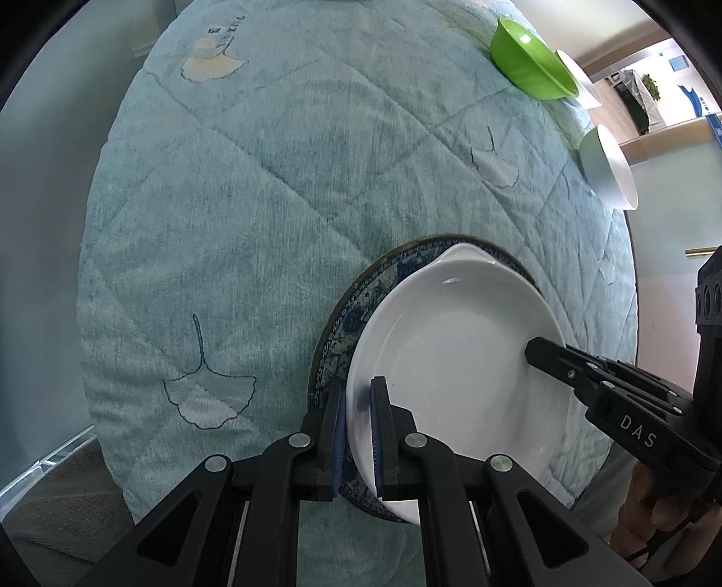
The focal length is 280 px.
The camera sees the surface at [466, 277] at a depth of 135 mm.
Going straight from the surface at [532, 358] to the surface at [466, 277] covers 75 mm.
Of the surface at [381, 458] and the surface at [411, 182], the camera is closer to the surface at [381, 458].
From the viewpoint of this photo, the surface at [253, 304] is 126 mm away.
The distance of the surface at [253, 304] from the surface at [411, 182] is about 112 mm.
